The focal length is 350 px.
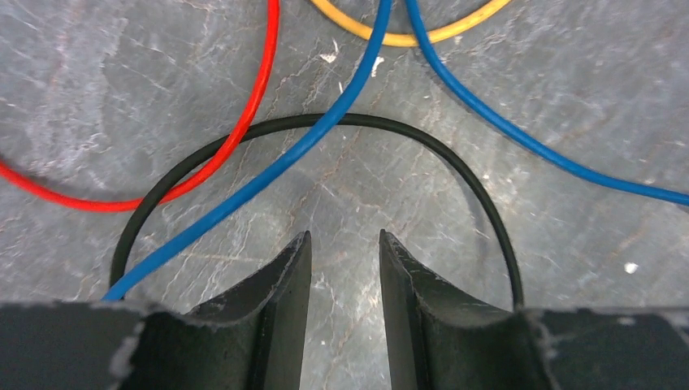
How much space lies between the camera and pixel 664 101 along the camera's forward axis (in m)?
0.20

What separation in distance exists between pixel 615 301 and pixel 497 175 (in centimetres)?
11.9

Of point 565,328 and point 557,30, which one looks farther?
point 557,30

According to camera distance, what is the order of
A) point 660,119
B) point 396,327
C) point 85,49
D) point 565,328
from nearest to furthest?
point 565,328, point 396,327, point 85,49, point 660,119

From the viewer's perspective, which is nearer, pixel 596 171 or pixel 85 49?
pixel 85 49

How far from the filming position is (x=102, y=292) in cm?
20.3

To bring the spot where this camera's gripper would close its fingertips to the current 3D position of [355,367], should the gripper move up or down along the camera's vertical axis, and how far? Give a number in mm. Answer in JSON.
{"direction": "down", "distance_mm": 90}

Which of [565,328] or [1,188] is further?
[1,188]

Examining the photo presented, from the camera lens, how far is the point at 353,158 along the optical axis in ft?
0.65

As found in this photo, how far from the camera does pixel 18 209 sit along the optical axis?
19.2 centimetres

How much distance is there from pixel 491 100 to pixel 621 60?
0.08 metres

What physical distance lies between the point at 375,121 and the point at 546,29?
0.348 ft

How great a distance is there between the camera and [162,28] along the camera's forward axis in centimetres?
17.9

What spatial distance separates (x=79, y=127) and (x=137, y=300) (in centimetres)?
10.1

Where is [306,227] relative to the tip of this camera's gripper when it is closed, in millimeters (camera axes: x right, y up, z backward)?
(-23, 0, -54)

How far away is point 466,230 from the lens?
209 mm

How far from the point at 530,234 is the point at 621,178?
0.210 feet

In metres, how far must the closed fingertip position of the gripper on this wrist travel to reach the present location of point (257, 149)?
0.08

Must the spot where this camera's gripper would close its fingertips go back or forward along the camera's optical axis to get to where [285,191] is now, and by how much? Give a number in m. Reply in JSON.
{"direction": "forward", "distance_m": 0.049}

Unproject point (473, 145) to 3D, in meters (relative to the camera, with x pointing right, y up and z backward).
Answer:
(0.070, 0.029, -0.200)

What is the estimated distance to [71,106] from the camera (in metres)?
0.18

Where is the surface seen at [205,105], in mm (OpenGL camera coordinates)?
(-78, 49, -187)

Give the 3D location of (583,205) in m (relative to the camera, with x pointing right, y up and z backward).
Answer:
(0.141, -0.005, -0.211)

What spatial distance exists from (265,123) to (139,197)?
0.08m

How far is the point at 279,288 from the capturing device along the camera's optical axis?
8.7 cm

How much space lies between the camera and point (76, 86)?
182mm

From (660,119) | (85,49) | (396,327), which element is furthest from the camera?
(660,119)
